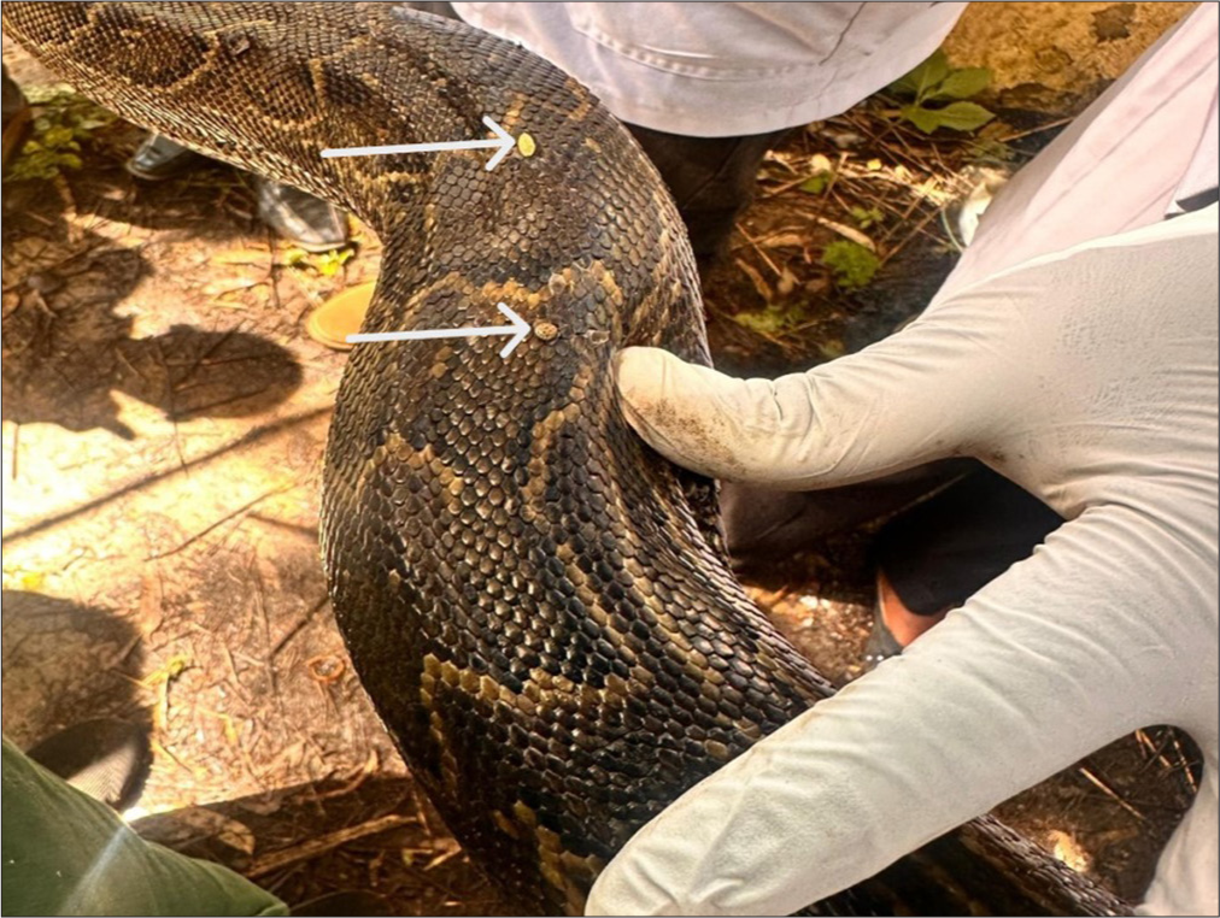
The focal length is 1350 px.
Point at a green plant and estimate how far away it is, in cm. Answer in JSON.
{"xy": [943, 95], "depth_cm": 98.9}
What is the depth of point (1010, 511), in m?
0.847
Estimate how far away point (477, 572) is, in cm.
93.6
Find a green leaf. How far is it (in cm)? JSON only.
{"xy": [946, 116], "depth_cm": 97.2}
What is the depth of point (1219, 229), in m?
0.726
